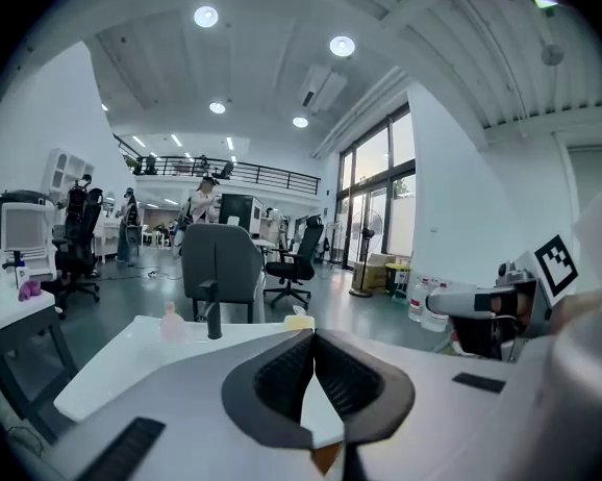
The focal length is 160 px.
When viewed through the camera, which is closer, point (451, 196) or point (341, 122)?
point (451, 196)

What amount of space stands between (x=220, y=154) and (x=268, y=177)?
93.03 inches

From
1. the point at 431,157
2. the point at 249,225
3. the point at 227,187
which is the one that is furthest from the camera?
the point at 227,187

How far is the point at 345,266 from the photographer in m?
4.76

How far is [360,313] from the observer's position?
5.785 ft

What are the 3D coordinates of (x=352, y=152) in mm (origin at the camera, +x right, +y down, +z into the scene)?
(1741, -3089, 4973)

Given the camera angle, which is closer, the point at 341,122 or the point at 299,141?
the point at 341,122

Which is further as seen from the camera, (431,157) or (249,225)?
(431,157)

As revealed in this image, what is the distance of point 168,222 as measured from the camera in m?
5.49

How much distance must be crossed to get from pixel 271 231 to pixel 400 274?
2815mm

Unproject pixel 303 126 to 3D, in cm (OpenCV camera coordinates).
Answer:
(4.1, -406.7, 500.7)

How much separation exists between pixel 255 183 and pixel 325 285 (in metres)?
4.68

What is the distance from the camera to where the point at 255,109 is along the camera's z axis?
499.7 cm

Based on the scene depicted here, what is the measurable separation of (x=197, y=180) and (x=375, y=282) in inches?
254.87

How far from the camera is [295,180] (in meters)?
6.31

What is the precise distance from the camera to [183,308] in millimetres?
1350

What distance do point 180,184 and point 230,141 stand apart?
2576 mm

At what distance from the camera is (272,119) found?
533.9cm

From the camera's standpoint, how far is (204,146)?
18.686 feet

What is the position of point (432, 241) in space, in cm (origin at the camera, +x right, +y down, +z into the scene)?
(209.7, -2.2, 205.5)

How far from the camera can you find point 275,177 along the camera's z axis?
20.007 feet

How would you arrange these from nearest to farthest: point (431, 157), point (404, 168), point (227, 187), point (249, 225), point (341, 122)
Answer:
point (249, 225)
point (431, 157)
point (404, 168)
point (341, 122)
point (227, 187)

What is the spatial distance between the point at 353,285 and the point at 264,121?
652.2 centimetres
